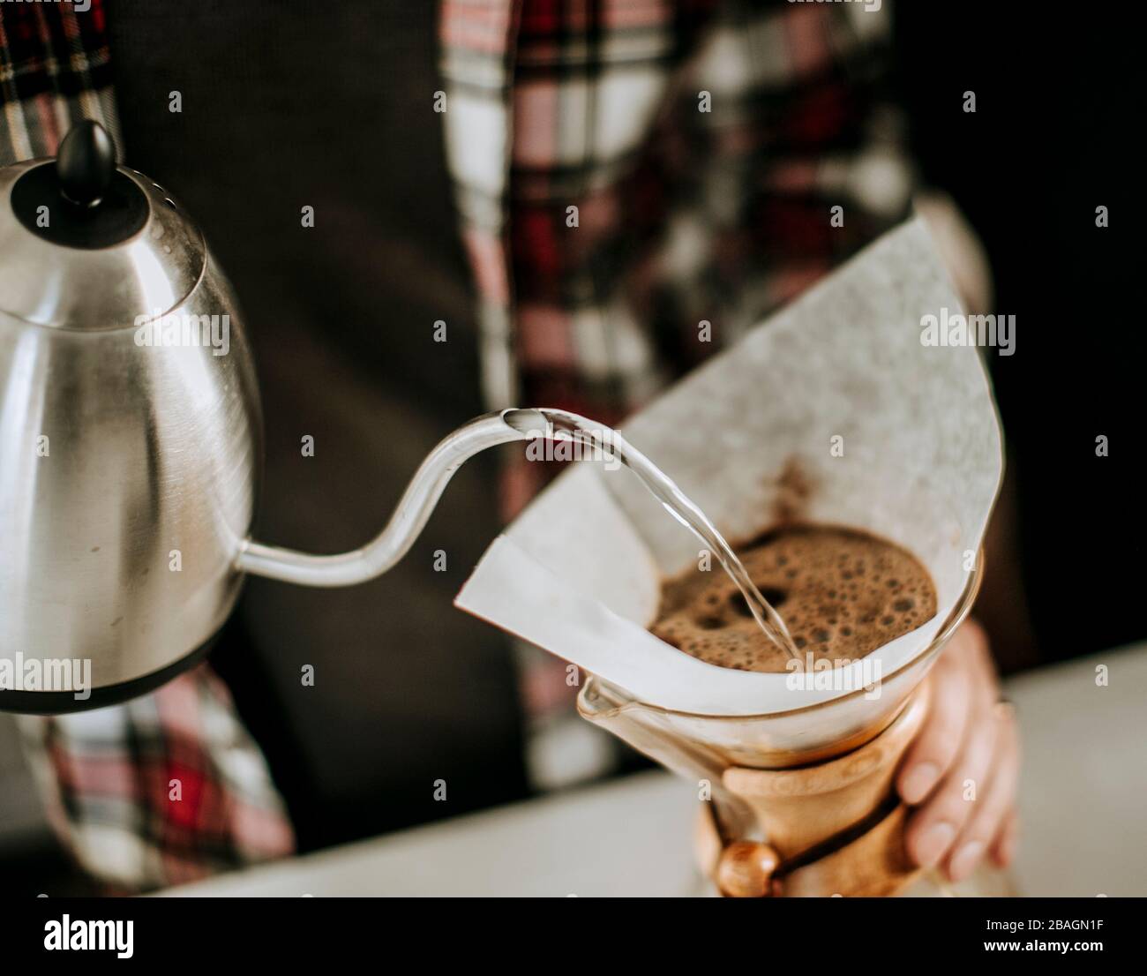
Distance of the point at [866, 619] from the lens?
=> Its depth is about 17.9 inches.
Depth estimate for the white paper coffee filter, please.
=> Roughly 19.6 inches.
Could you estimate how far the point at [1042, 715] is from the camera?
=> I'd estimate 25.2 inches.
Give the depth of the point at [154, 607] relative to the camera.
=> 16.6 inches or so.
If I'm looking through this camera, how far away is the point at [368, 231]?
=> 24.8 inches from the camera.
